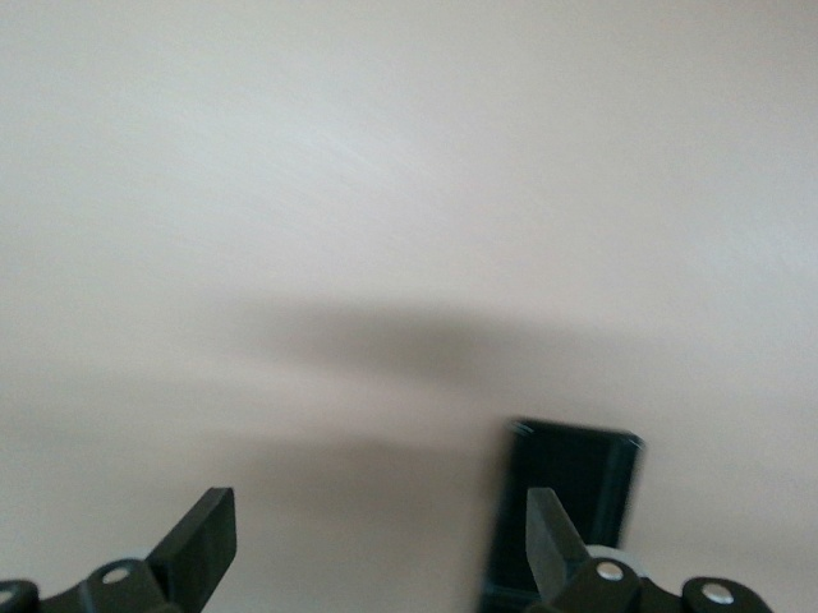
Prompt: Q: lateral offset of the phone at (574, 492) from the end effector's fingertips. Answer in inches.
Response: right: 3.8

